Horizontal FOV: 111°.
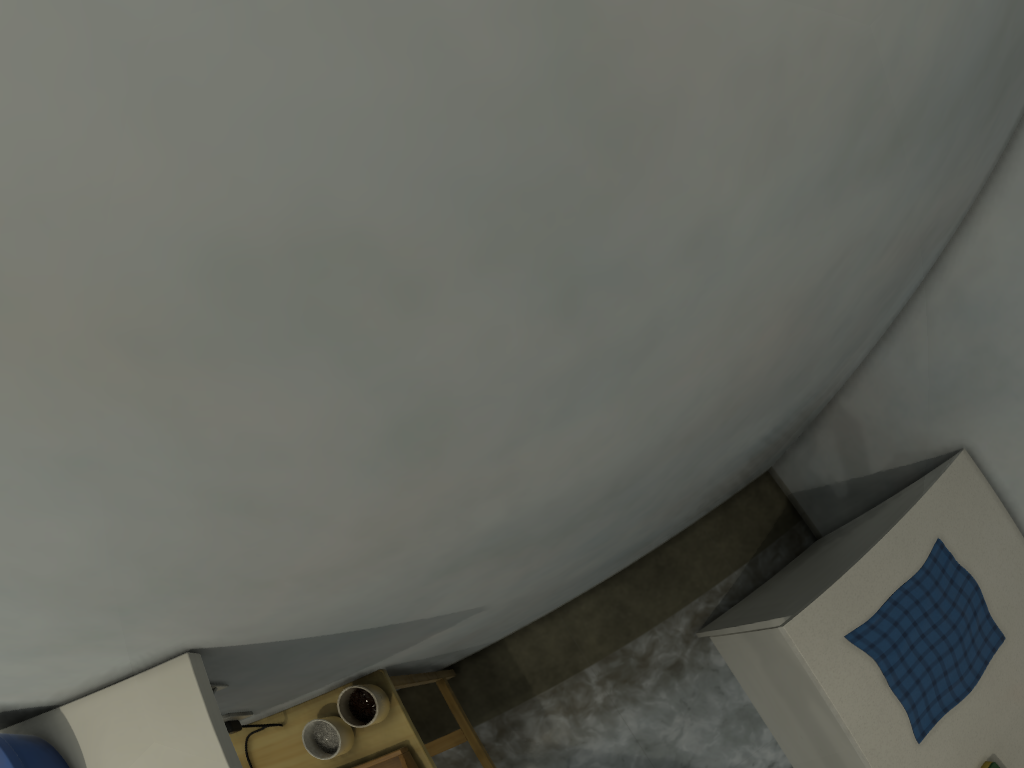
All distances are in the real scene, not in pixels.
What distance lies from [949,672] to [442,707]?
151.7 cm

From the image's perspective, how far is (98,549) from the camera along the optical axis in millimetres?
230

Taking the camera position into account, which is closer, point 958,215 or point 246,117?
point 246,117

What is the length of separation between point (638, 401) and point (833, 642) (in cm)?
73.1

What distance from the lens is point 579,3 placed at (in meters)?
0.144

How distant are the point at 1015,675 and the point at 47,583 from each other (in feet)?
4.910

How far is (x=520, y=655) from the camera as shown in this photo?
5.385 feet

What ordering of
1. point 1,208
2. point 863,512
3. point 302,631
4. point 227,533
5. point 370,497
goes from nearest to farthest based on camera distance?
point 1,208 → point 227,533 → point 370,497 → point 302,631 → point 863,512

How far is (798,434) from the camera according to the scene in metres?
1.495

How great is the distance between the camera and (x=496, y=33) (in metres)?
0.142

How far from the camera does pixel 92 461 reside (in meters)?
0.184

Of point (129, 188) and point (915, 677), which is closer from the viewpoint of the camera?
point (129, 188)

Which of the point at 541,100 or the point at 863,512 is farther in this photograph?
the point at 863,512

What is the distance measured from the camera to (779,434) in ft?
3.959

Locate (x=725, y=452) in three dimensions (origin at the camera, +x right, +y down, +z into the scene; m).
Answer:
(0.402, 0.129, 0.939)

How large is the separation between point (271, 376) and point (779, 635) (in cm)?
111.7

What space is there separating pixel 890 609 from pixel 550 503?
2.533ft

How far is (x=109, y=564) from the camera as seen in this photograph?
24.5 cm

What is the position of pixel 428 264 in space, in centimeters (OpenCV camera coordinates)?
(-3.4, -4.9, 21.0)

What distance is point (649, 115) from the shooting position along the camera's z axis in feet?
0.658

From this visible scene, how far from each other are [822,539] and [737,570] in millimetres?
327

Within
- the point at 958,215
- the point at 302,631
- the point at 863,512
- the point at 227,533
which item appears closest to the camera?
the point at 227,533

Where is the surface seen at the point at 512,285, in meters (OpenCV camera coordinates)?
(0.000, -0.047, 0.248)
